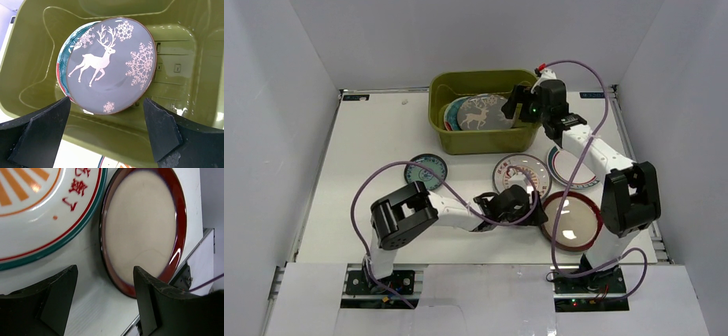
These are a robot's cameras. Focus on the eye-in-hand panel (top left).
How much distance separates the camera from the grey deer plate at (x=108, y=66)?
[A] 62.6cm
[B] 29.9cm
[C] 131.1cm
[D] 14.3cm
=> [B]
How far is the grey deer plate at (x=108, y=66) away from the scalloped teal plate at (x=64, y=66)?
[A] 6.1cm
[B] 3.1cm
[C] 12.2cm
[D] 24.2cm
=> [C]
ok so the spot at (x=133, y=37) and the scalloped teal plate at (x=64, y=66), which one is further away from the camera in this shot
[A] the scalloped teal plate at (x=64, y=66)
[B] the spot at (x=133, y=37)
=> [A]
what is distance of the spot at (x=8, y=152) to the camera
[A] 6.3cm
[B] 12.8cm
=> [A]
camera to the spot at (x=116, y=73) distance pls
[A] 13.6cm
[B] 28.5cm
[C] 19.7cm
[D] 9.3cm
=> [B]
